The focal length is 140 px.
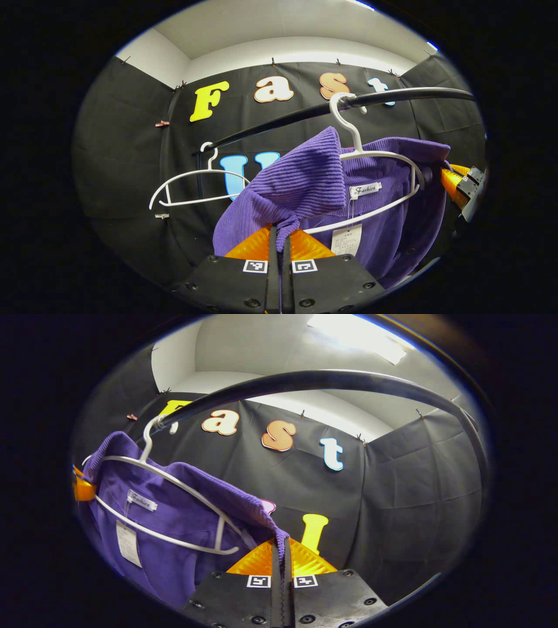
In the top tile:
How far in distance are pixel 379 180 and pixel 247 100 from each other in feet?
2.583

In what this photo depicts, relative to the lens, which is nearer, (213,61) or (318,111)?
(318,111)

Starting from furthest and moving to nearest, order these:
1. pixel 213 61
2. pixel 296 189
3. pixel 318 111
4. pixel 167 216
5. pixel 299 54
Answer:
pixel 213 61
pixel 299 54
pixel 167 216
pixel 318 111
pixel 296 189

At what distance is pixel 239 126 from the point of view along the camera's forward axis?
28.18 inches

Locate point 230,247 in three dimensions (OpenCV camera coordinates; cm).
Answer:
(-4.6, 9.7, 10.4)

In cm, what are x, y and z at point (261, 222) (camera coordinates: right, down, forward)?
(-1.7, 6.9, 12.0)

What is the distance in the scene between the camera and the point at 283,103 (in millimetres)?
714

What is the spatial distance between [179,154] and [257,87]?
2.254 feet

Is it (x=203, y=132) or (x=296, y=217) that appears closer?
(x=296, y=217)

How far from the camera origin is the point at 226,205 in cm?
66.1

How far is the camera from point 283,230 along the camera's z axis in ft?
0.370

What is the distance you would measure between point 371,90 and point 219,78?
3.511 ft

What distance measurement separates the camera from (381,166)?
150mm

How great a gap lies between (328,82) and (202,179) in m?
1.006

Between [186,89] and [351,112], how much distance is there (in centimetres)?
121.2

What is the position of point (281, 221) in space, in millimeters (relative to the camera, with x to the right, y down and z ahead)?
(3, 68, 122)

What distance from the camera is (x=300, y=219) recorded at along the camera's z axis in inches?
4.82

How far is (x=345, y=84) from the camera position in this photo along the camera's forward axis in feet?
2.314

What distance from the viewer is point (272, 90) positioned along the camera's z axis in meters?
0.730

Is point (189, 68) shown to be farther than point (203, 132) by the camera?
Yes

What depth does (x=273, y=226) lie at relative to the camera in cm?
11.9

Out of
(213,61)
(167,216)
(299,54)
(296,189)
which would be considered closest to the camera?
(296,189)

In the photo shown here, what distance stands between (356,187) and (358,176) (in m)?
0.016
